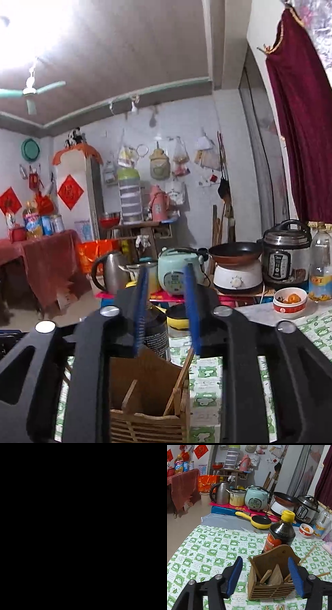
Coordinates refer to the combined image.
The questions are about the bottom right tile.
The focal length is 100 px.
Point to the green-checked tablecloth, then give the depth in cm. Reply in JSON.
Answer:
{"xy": [210, 551], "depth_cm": 40.9}

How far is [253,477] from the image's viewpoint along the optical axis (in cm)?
209.1

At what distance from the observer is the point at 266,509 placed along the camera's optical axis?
3.020 feet

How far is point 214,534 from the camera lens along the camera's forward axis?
1.707 ft

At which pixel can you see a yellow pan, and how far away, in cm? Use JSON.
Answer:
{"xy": [259, 521], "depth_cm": 66.3}

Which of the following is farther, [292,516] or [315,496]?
[315,496]

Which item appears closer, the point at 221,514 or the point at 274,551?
the point at 274,551

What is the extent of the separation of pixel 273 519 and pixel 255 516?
0.650ft

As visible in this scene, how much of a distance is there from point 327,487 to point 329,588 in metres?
1.077

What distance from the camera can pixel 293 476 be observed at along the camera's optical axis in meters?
1.777

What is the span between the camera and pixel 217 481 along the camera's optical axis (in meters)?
1.669

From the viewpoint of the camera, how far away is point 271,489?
2096 mm

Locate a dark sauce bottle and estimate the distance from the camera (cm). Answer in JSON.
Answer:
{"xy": [280, 535], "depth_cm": 22.7}

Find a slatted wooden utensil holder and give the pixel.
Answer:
(271,584)

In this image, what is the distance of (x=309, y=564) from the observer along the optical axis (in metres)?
0.408

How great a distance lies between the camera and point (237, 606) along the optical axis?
0.730 feet

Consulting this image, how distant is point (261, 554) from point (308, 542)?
524mm

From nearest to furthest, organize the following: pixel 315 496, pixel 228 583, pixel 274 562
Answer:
pixel 228 583, pixel 274 562, pixel 315 496

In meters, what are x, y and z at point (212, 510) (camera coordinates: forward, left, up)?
(0.900, 0.370, 0.172)

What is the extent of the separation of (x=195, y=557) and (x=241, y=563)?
1.144 feet

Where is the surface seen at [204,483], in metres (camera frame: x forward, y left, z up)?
(1.591, 0.879, 0.831)
